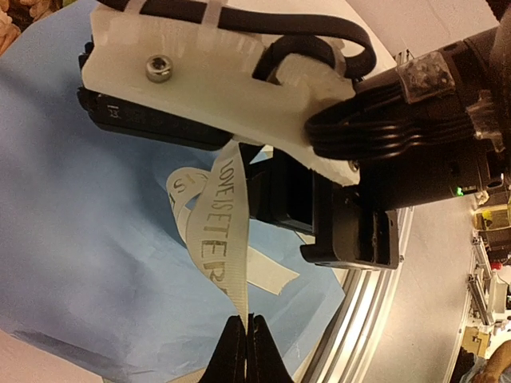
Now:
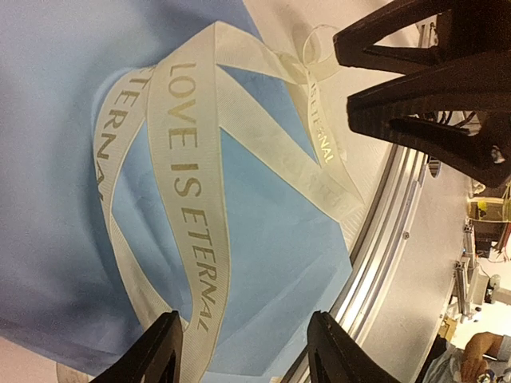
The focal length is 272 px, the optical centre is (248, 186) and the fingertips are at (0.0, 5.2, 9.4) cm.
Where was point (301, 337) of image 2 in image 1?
[295, 355]
